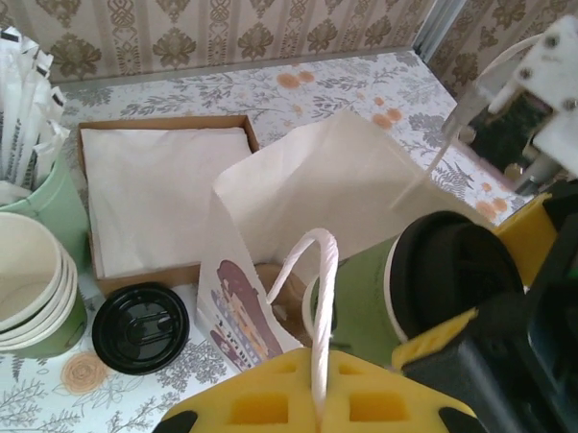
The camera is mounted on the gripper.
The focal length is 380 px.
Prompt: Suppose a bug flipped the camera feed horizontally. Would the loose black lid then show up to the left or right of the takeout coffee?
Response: Right.

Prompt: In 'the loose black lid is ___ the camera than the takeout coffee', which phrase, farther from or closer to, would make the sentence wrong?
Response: Closer to.

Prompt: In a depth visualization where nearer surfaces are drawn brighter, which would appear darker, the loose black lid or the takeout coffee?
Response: The loose black lid.

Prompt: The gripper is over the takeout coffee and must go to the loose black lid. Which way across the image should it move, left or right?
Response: Left.

